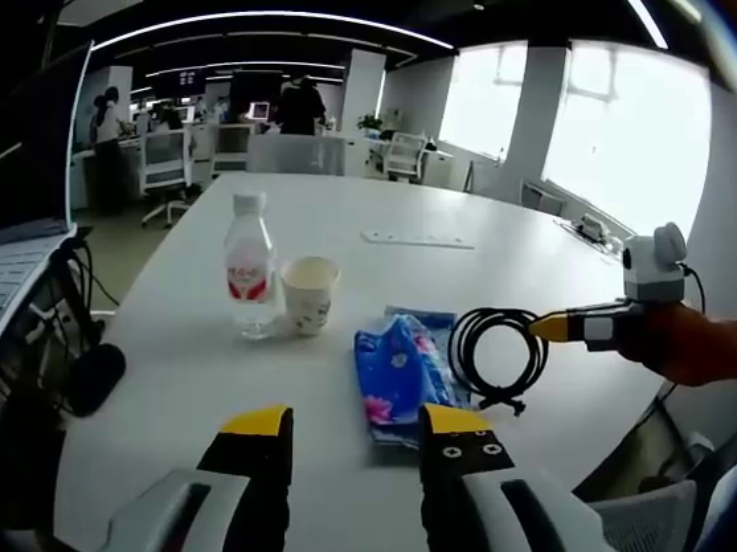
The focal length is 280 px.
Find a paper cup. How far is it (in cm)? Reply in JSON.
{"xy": [308, 278], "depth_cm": 32.8}
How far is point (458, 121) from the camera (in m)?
3.67
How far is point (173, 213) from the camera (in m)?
2.29
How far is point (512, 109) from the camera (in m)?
2.62
